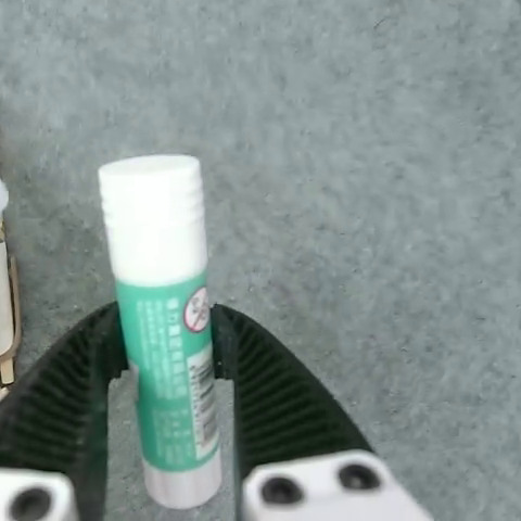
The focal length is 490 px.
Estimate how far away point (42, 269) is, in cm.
23.9
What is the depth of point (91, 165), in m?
0.245
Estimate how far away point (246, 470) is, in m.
0.081
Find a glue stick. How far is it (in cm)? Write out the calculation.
Pixel: (155, 240)
Endpoints: (123, 337), (211, 326)
Size in the image = √((211 - 123)² + (337 - 326)²) = 89 px
Real size ≈ 2.2 cm
Distance from the camera = focal length · real size / size in the image = 490 · 2.2 / 89 = 12.1 cm
